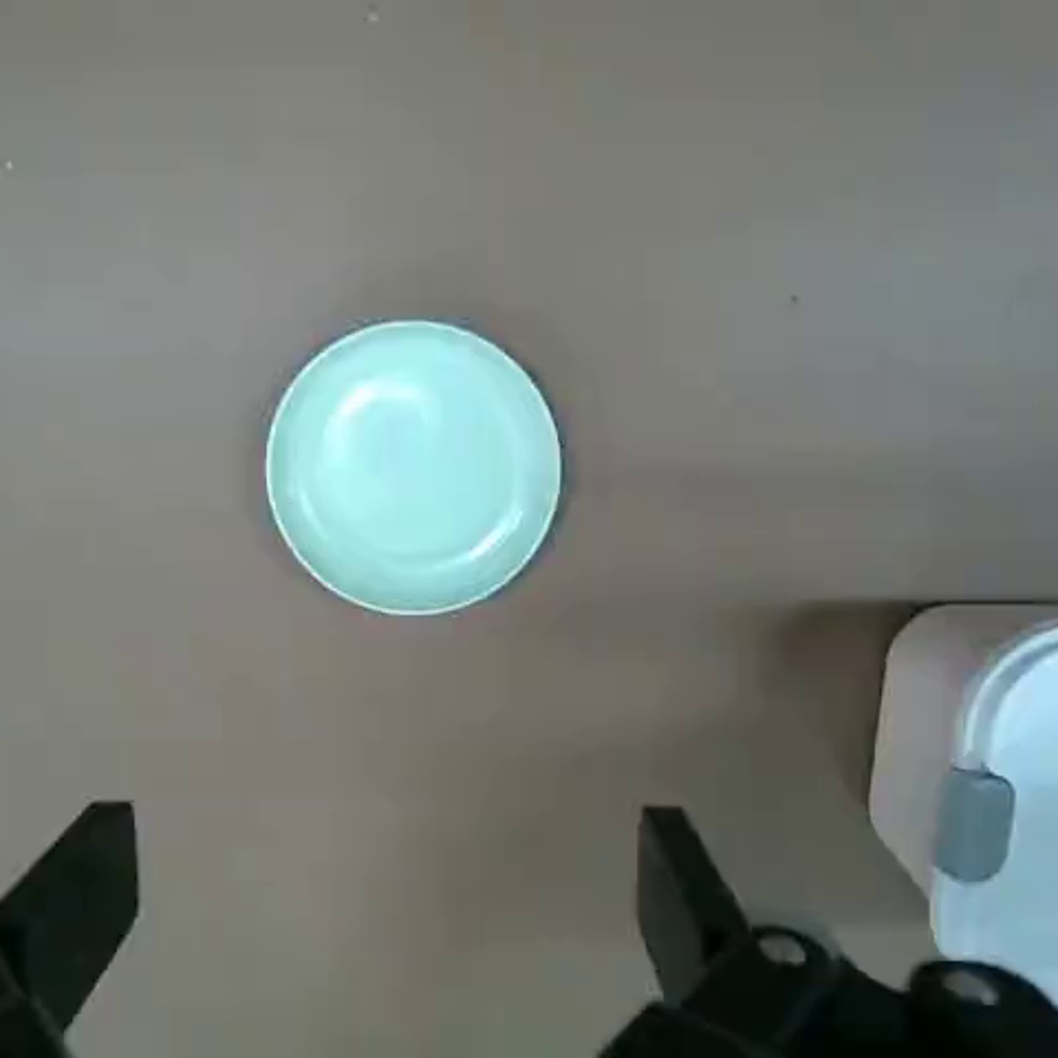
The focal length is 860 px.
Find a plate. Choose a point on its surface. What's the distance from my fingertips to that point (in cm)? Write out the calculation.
Where the fingertips would meet: pixel (392, 818), depth ≈ 15.6 cm
Plate: pixel (415, 466), depth ≈ 59.4 cm
Forward = object depth - fingertip depth = 59.4 - 15.6 = 43.8 cm
Right of the fingertips ≈ -0.7 cm
Down from the fingertips ≈ -10.3 cm
Total distance = √(forward² + right² + down²) = √(43.8² + (-0.7)² + (-10.3)²) = 45.0 cm
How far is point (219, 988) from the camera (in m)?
0.67
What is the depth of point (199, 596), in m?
0.62
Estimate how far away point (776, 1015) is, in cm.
8.5
